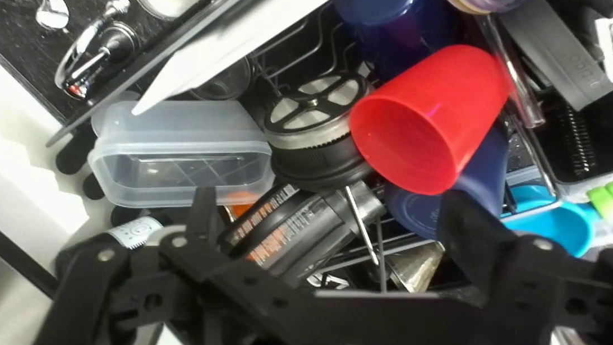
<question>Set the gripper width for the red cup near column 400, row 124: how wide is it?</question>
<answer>I'd say 70 mm.</answer>
